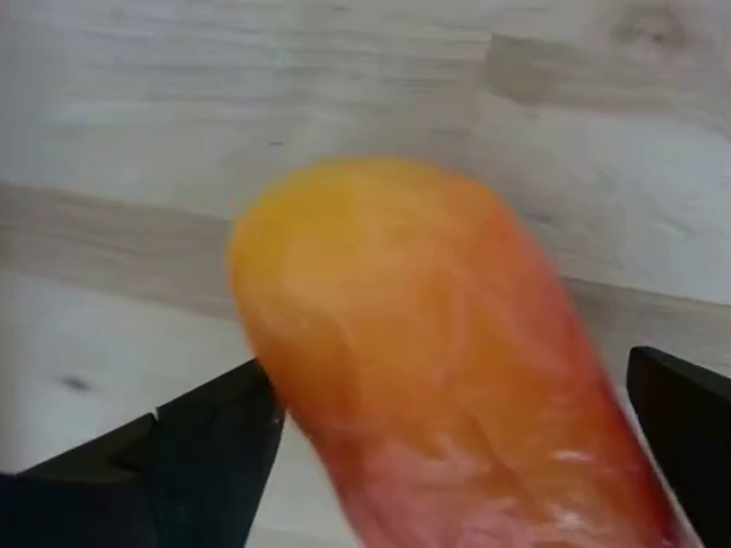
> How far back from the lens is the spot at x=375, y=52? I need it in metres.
About 0.090 m.
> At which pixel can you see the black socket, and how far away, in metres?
No black socket in view.
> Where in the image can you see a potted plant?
No potted plant in this image.
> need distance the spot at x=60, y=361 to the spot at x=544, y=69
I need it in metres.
About 0.129 m.
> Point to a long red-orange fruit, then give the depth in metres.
x=422, y=350, 0.069 m
